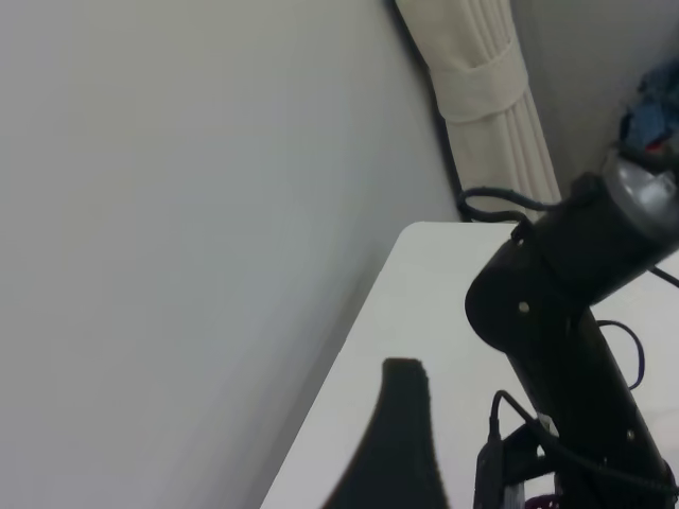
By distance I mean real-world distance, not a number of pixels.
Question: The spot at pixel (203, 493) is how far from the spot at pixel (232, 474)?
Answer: about 53 millimeters

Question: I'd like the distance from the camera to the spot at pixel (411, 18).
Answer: about 1242 millimeters

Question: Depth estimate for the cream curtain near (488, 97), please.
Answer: about 1357 millimeters

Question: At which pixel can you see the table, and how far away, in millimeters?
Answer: (423, 297), 886 millimeters

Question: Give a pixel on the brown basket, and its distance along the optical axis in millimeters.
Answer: brown basket not found

